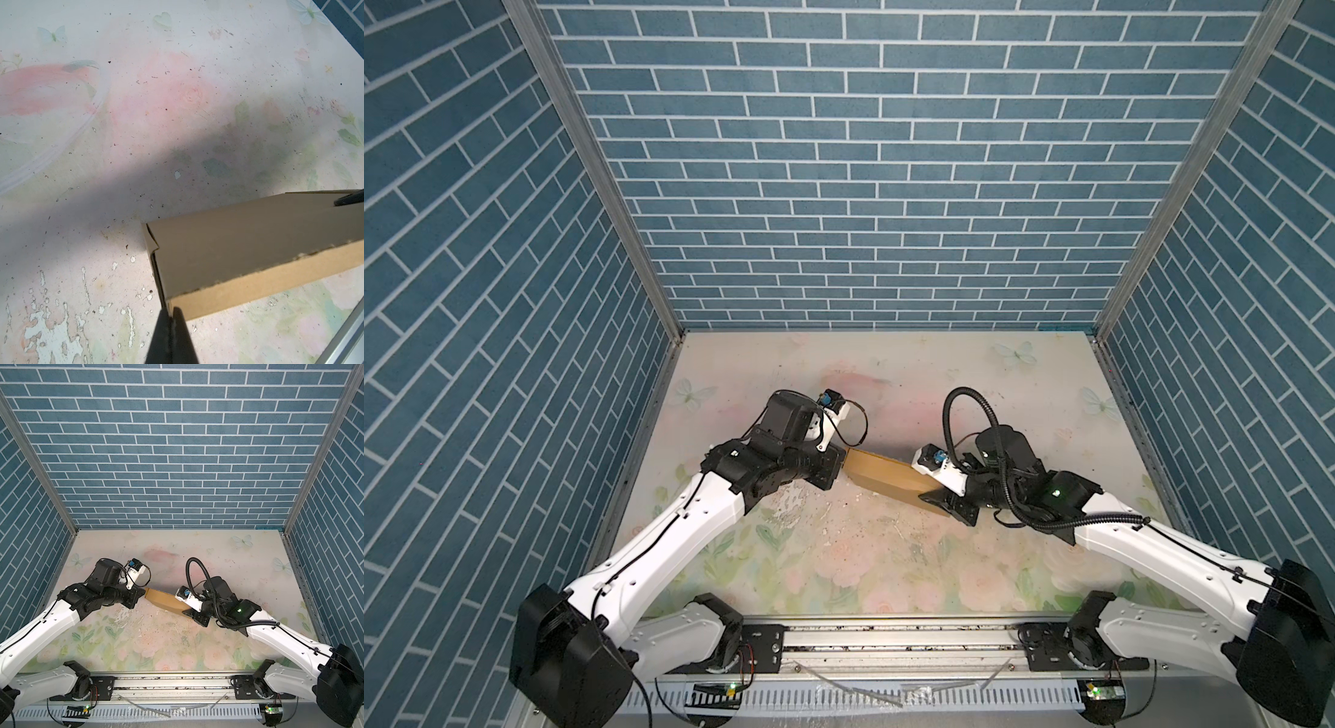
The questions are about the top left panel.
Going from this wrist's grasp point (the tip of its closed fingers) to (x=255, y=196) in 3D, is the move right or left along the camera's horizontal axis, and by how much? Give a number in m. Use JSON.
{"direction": "right", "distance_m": 0.122}

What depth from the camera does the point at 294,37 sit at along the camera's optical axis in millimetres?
490

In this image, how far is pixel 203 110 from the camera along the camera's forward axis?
36.3 cm

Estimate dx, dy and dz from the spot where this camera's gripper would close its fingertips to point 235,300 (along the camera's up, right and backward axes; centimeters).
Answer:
(1.0, 3.0, 0.2)

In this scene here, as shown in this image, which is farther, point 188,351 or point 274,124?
point 274,124

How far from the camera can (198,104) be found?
1.196 feet

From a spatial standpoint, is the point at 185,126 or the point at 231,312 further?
the point at 185,126

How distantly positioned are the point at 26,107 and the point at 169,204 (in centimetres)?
24.4

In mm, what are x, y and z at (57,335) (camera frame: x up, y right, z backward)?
(-162, -142, -210)

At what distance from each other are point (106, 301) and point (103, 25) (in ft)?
1.357

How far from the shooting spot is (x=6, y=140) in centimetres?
26.5

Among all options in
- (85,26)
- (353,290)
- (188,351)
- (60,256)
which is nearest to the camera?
(188,351)

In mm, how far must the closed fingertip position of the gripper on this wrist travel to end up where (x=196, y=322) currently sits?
197

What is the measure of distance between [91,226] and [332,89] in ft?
1.753

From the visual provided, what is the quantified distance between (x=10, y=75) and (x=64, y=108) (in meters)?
0.089

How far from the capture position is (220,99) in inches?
14.98

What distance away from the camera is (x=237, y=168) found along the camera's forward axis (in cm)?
34.2

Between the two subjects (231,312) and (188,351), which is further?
(231,312)

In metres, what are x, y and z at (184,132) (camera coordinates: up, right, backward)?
(0.073, 0.003, -0.339)

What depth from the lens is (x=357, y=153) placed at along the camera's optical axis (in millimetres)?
424

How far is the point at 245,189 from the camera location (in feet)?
1.094

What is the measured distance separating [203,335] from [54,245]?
0.215 metres

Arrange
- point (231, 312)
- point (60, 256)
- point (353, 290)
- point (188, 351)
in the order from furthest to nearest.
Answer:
point (353, 290)
point (231, 312)
point (60, 256)
point (188, 351)

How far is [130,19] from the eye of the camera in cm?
38.8

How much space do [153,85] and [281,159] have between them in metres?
0.250

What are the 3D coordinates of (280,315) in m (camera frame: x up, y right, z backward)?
(-0.175, 0.137, -0.282)

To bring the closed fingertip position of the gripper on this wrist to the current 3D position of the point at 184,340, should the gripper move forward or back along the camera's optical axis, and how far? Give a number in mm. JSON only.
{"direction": "back", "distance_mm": 21}
